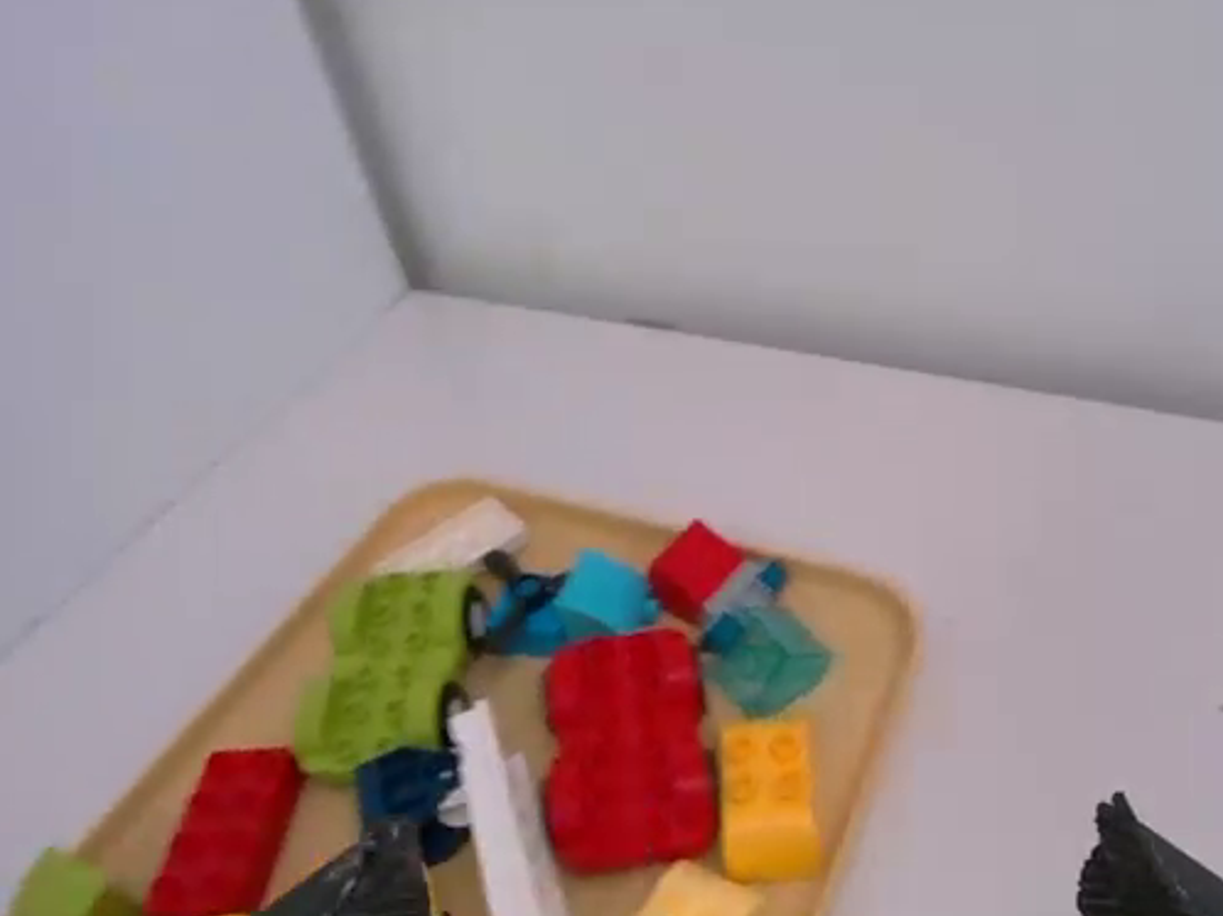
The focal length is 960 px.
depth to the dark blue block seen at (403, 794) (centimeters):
33.4
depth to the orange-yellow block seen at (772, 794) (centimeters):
33.9
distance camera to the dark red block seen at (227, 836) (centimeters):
34.0
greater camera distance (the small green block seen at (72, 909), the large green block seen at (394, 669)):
large green block
